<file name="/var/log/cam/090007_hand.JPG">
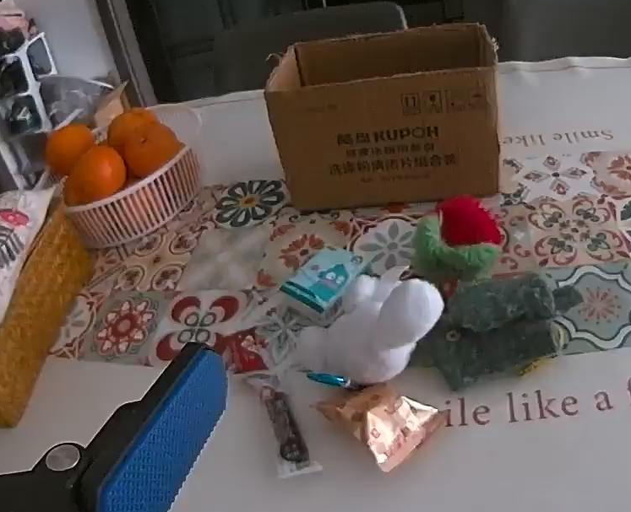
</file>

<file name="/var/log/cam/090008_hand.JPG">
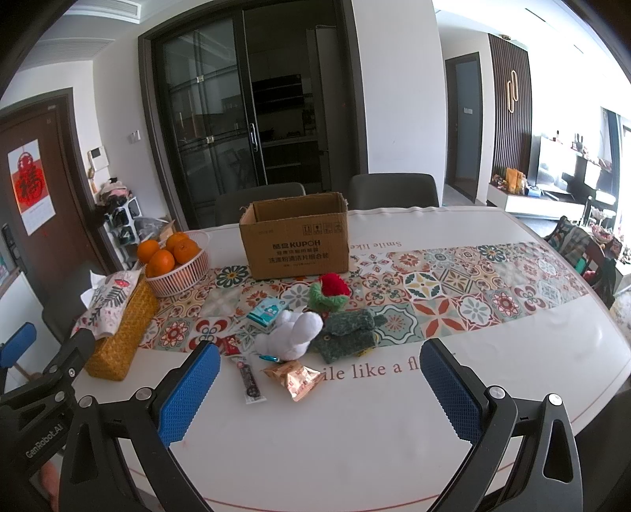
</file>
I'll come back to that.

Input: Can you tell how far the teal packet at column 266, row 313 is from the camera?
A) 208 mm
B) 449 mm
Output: B)
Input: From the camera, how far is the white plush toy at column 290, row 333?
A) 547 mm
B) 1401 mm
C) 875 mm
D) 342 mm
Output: D)
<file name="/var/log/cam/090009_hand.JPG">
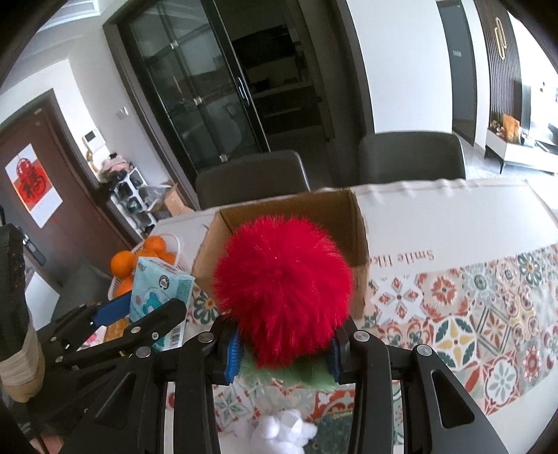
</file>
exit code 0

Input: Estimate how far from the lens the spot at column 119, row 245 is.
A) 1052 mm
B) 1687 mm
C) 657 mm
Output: B)
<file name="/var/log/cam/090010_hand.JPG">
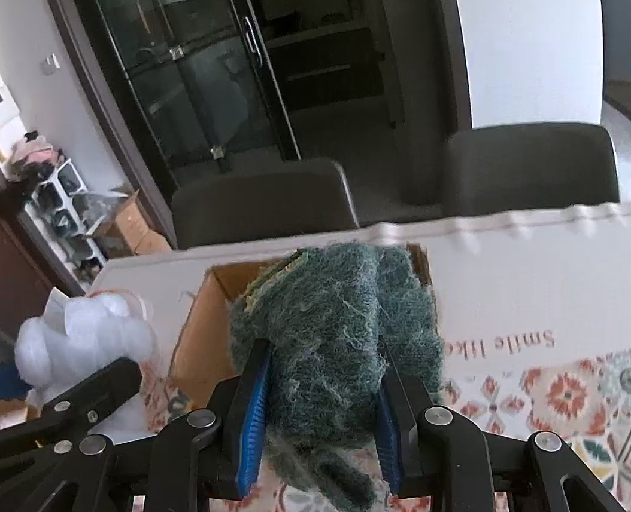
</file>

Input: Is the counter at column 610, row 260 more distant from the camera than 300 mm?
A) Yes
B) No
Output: A)
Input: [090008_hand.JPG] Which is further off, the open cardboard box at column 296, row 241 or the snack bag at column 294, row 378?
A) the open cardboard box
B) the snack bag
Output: A)
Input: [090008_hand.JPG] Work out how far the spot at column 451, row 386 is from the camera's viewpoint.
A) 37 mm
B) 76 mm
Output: B)
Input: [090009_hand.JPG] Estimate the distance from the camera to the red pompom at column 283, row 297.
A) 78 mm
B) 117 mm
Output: A)
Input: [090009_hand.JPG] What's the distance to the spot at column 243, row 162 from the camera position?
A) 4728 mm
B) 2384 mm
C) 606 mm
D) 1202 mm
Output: C)
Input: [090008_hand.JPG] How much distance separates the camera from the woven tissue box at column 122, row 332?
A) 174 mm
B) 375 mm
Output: B)
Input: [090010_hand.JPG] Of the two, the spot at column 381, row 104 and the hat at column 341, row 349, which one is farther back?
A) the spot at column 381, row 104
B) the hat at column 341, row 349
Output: A)
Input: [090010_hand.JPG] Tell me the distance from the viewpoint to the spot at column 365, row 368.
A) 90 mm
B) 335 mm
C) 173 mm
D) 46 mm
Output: A)
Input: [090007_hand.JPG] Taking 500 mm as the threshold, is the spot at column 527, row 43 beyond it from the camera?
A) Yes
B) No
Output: A)
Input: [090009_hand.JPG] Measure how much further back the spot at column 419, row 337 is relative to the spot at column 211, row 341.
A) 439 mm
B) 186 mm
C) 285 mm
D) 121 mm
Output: B)
